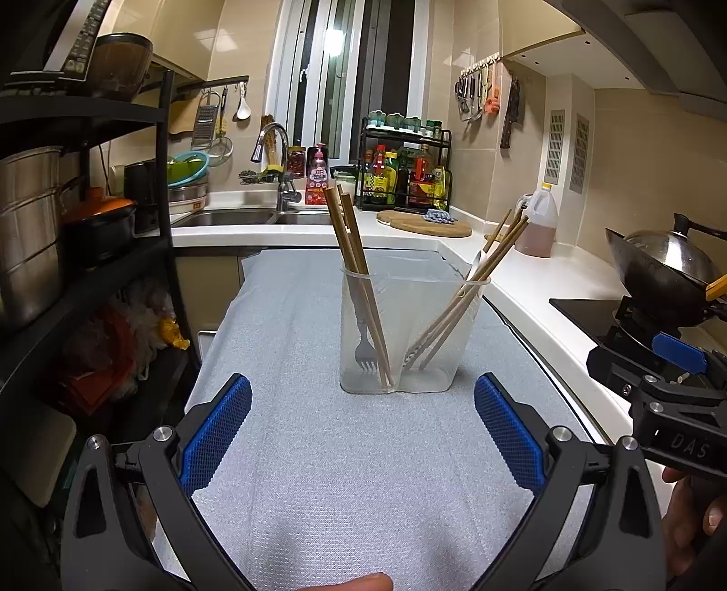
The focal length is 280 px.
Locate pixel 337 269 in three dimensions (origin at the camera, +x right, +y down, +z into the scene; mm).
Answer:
(-61, -61, 649)

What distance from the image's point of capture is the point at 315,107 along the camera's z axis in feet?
3.733

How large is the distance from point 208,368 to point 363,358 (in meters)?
0.213

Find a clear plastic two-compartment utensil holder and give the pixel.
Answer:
(411,338)

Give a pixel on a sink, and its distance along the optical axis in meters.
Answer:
(236,218), 0.996 meters

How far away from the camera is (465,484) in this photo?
0.687 ft

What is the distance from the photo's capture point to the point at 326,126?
1.194 m

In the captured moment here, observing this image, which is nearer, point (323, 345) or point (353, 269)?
point (353, 269)

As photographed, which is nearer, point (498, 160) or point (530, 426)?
point (530, 426)

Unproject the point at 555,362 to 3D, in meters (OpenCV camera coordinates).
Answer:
(0.288, 0.099, 0.340)

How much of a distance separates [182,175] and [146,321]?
60.3 cm

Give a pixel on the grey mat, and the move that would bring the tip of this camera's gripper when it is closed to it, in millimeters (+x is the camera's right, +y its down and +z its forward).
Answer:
(318, 454), offset (-44, 118, 105)

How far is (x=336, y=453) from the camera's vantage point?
0.787ft

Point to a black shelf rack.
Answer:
(113, 271)

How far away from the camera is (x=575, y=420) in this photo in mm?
265

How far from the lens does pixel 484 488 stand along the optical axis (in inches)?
7.97

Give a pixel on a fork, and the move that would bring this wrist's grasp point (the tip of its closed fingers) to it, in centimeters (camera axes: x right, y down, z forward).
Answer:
(365,350), offset (0.2, 2.3, 16.6)

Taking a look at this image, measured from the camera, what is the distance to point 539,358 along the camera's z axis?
381 millimetres

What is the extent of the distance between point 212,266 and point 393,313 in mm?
681

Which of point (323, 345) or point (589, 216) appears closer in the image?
point (323, 345)

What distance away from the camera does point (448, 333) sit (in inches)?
11.66

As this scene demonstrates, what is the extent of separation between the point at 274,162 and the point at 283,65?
1.828 feet
